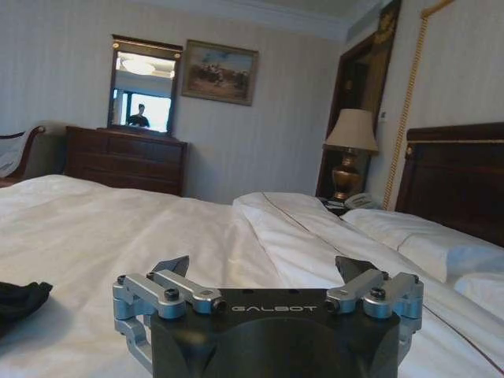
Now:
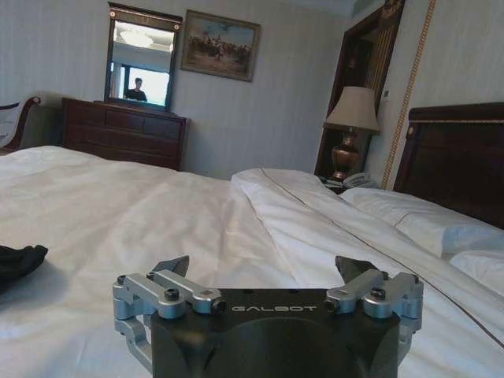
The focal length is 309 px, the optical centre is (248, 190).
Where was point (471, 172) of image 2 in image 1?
[471, 191]
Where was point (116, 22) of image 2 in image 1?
[119, 52]
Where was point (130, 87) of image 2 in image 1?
[132, 112]
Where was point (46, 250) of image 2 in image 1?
[51, 286]
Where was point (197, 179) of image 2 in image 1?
[199, 204]
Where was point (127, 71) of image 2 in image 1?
[130, 97]
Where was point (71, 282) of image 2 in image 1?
[75, 319]
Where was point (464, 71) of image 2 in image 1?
[457, 93]
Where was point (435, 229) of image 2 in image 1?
[439, 251]
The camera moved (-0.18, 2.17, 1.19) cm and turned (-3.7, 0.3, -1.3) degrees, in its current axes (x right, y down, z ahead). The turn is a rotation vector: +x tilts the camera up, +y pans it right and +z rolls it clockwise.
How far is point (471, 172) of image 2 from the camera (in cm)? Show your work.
Same point in image 1: (471, 191)
Lens distortion: small
Corrected for the turn = (471, 191) rotated by (3.7, -0.3, 1.3) degrees = (469, 176)
Parallax in y = 176 − 172 = 4 px, too small to triangulate
Estimated depth ≈ 146.1 cm
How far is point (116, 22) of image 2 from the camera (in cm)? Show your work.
Same point in image 1: (119, 52)
Lens distortion: small
Corrected for the turn = (119, 52) rotated by (3.7, -0.3, 1.3) degrees = (116, 24)
Parallax in y = 24 − 22 = 2 px, too small to triangulate
Estimated depth ≈ 316.8 cm
